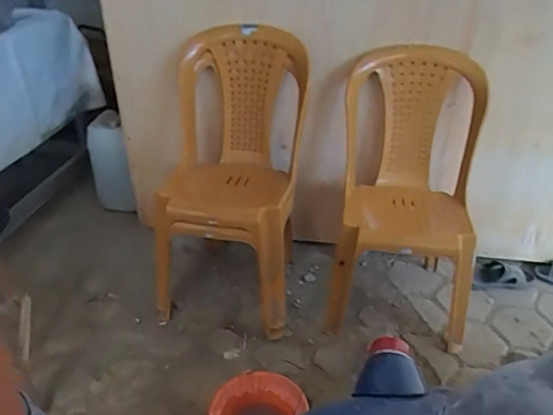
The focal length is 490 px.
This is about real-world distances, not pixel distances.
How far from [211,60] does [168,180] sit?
49.4 centimetres

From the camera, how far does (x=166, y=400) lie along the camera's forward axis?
1.508 m

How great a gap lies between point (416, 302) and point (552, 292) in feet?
1.562

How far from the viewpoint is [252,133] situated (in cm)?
171.1

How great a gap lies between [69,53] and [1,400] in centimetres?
197.6

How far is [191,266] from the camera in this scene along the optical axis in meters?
2.062

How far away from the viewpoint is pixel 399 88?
1574 mm

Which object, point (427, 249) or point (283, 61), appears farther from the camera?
point (283, 61)

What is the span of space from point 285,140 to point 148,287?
29.08 inches

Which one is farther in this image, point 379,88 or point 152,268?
point 152,268

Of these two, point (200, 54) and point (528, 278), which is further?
point (528, 278)

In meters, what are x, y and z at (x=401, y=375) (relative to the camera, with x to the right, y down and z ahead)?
(0.210, 0.281, 0.827)

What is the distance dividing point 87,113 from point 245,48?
95.5 centimetres

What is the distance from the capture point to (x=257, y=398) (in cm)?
133.1

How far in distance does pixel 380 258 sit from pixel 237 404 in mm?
898

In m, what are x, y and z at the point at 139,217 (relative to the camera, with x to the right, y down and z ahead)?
(-0.553, 0.041, 2.003)

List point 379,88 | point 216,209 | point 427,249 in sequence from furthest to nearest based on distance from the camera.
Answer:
point 216,209 > point 379,88 > point 427,249

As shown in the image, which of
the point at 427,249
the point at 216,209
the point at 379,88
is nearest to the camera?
the point at 427,249

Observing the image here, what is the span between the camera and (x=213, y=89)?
1.669 metres

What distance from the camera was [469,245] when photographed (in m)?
1.392

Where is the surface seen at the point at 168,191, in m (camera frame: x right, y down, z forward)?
(-0.410, -0.062, 1.874)

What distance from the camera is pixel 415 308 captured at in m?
1.764

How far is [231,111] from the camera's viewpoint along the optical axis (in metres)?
1.686
